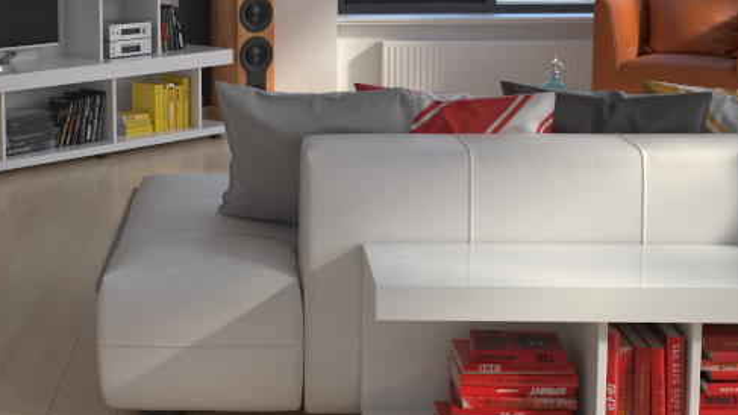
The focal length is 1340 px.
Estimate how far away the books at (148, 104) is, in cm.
732.5
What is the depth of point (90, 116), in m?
7.003
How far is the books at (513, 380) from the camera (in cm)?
317.4
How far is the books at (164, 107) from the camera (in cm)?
738.7
